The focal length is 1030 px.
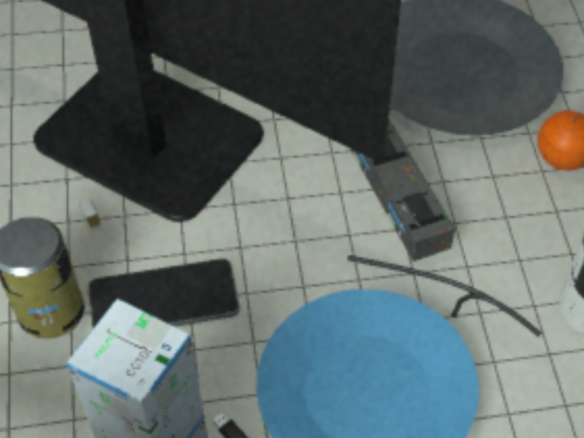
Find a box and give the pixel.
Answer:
[408, 200]

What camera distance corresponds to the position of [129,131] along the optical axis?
116.1 centimetres

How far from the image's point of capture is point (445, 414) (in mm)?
982

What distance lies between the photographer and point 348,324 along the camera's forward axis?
1.047m

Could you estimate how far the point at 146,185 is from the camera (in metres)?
1.155

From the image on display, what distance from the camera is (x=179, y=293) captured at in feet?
3.515

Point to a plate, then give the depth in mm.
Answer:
(366, 387), 1008 mm

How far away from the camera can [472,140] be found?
1208 millimetres

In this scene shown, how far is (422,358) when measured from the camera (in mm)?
1025
